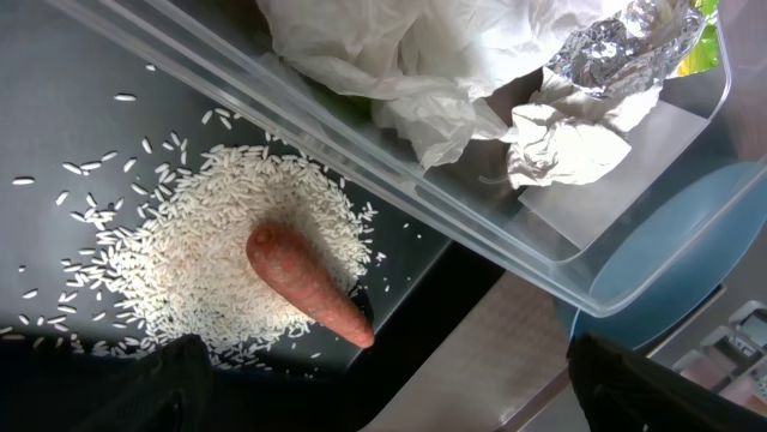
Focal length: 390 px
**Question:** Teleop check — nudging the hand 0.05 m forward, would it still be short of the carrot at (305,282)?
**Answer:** yes

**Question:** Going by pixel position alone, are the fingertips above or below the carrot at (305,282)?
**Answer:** The fingertips appear below the carrot at (305,282) in the shot.

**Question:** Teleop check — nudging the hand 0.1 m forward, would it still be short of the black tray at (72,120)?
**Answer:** no

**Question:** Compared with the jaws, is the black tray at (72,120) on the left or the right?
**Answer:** The answer is left.

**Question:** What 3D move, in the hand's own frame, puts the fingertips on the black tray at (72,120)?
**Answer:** Shift 0.118 m left, 0.041 m up and 0.075 m forward.

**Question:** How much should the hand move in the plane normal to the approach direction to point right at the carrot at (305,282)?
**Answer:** To center the carrot at (305,282) on the tool axis, the gripper moves 0.039 m left and 0.041 m down.

